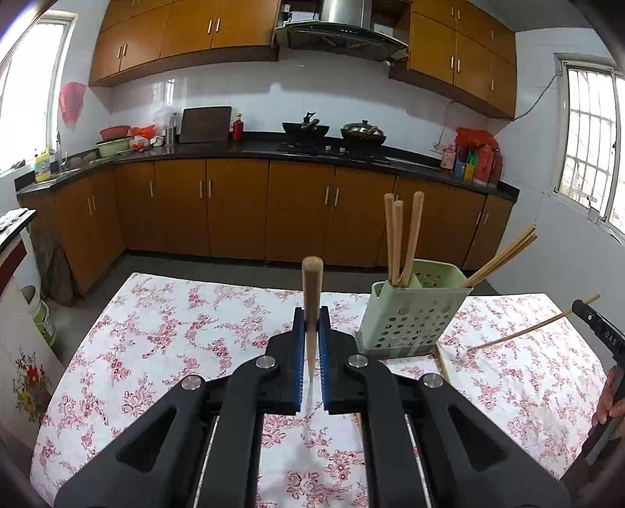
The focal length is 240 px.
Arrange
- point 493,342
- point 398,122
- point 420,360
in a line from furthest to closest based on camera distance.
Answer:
point 398,122
point 493,342
point 420,360

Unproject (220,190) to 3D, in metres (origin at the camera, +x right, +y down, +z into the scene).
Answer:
(-0.543, -0.379, 1.330)

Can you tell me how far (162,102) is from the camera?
144.6 centimetres

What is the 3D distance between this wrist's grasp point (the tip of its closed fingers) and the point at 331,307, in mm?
297

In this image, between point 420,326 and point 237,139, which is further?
point 237,139

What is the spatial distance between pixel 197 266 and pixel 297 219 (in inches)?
30.20

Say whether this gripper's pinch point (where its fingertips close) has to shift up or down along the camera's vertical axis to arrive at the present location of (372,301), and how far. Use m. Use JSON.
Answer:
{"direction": "down", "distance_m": 0.029}

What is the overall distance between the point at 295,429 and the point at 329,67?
2044 millimetres

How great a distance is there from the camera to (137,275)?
0.415 m

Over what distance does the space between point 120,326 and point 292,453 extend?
0.327m

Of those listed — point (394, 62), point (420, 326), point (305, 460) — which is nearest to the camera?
point (305, 460)

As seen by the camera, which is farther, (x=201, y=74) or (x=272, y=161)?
(x=201, y=74)

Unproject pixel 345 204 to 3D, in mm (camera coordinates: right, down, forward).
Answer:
(206, -299, 1425)

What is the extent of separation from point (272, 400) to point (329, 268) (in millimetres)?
1634

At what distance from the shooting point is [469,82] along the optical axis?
1163 mm

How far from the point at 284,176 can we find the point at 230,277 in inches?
28.15

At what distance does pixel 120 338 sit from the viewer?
0.274 metres

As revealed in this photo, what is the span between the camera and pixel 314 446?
0.209 metres

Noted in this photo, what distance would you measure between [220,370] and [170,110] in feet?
6.753

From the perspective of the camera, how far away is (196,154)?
3.976ft

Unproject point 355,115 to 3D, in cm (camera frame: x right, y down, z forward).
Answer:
(34.0, -108.0, 164.4)

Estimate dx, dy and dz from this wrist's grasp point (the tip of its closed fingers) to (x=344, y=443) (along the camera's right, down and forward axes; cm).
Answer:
(3.8, 18.3, 8.3)

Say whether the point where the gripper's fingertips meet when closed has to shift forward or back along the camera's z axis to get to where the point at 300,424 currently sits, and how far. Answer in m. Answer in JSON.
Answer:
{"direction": "forward", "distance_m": 0.102}

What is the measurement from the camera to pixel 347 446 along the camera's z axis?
210mm

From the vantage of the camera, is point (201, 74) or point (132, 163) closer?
point (132, 163)

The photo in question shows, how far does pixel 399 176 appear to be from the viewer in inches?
53.15

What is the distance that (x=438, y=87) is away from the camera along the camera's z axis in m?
1.360
